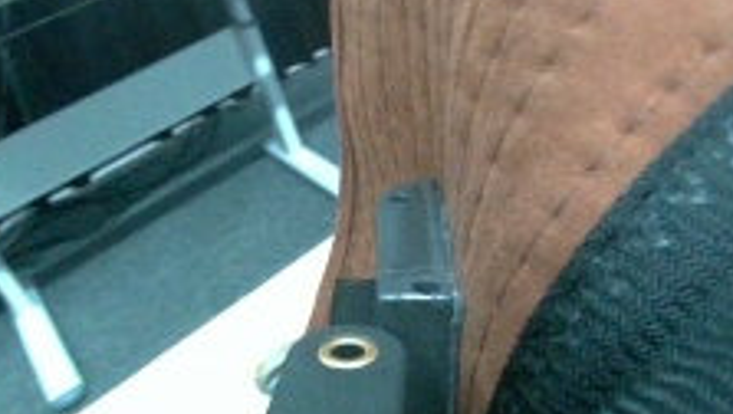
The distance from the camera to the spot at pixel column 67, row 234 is 194.7 centimeters.
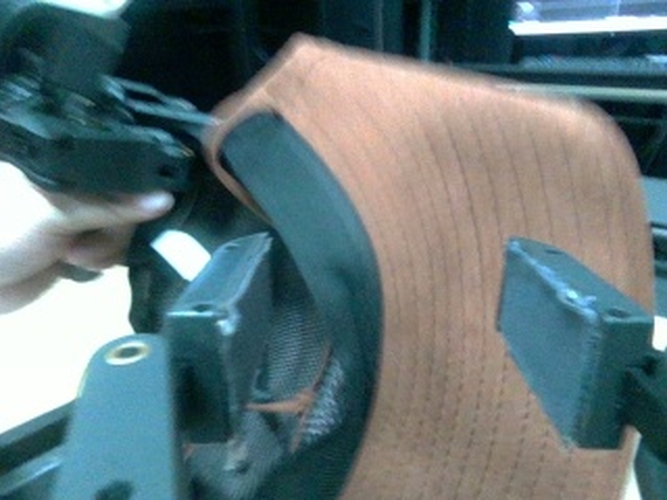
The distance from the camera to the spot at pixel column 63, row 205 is 21.3 centimeters.
